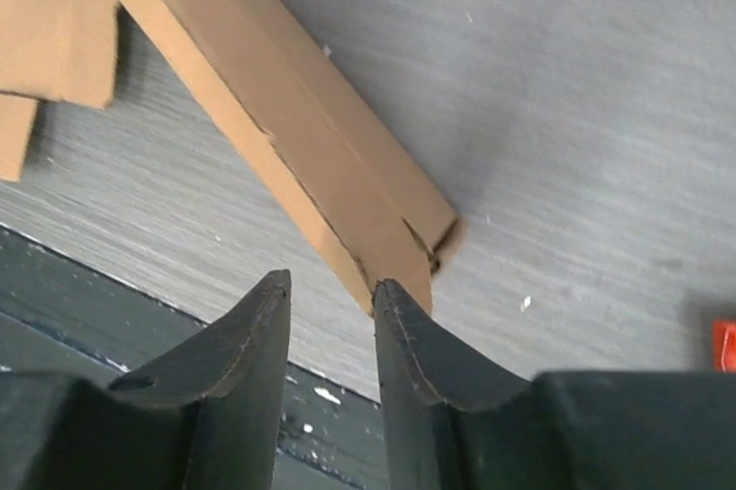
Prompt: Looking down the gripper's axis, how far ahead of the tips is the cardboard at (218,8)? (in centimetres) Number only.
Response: 10.6

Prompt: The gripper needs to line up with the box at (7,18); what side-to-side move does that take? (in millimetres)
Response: left by 221

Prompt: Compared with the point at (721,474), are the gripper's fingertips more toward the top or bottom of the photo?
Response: Top

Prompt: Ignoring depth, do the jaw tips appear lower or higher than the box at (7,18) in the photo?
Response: Lower

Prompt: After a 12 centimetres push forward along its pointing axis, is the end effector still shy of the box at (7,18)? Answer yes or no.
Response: Yes

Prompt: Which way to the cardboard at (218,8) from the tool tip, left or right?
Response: left

